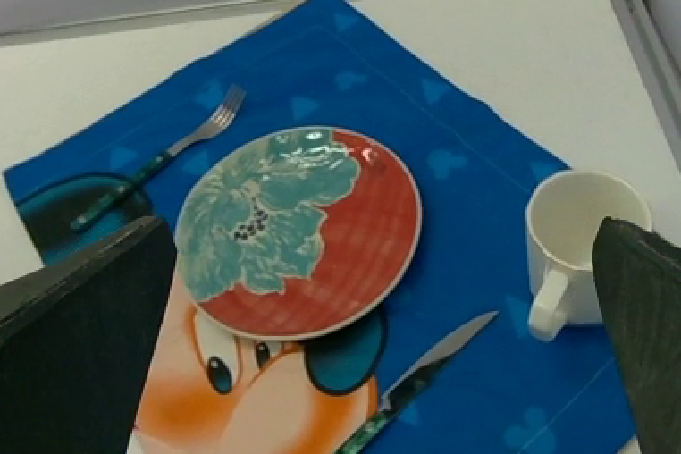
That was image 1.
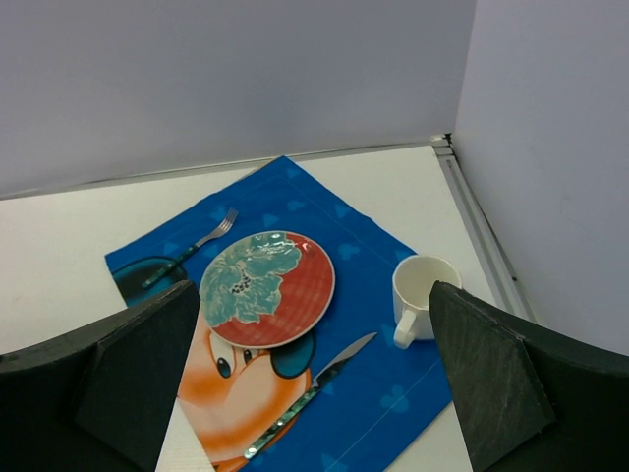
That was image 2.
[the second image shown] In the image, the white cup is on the right.
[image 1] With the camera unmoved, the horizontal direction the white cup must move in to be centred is left.
